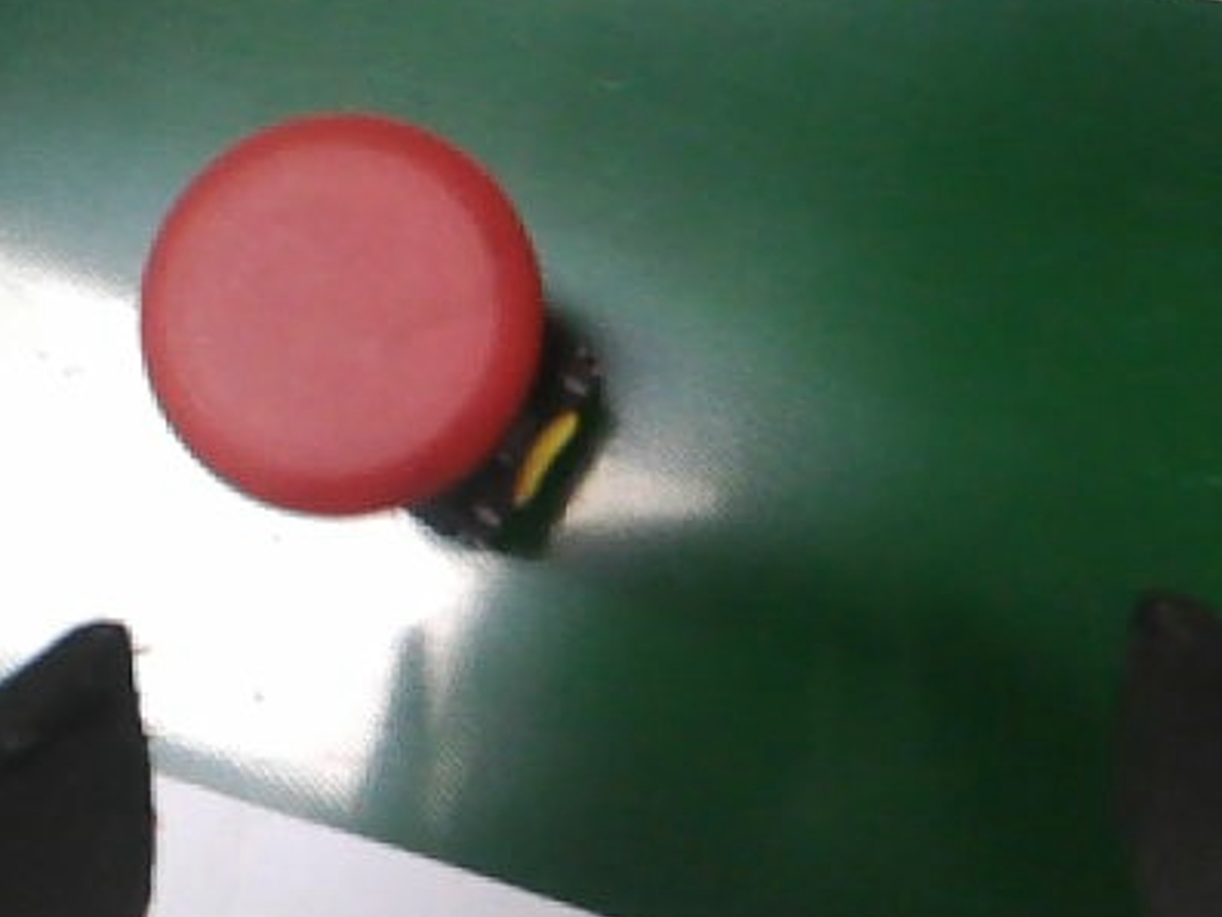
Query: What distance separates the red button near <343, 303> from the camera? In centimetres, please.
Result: 13.5 centimetres
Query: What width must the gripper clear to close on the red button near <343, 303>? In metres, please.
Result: 0.036 metres
